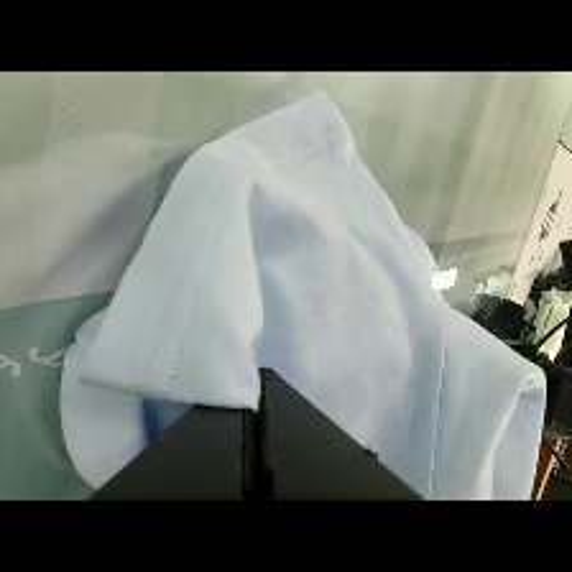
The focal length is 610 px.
### Depth estimate for point (95, 220), please. Roughly is fine.
Roughly 19 centimeters

### Estimate the distance from the camera to point (317, 118). Roughly is fine.
Roughly 26 centimeters

### Relative to the camera, is point (407, 128) nearer than point (264, 95)? Yes or no?
No

### Let me know how far beyond point (154, 177) point (501, 121) sits along the viewing direction. Roughly is fine.
Roughly 31 centimeters

### Estimate how far from the lens point (417, 169) is. Roughly is fine.
Roughly 40 centimeters

### Give an estimate of the distance between point (317, 118) and point (417, 169). Roughly is fine.
Roughly 16 centimeters

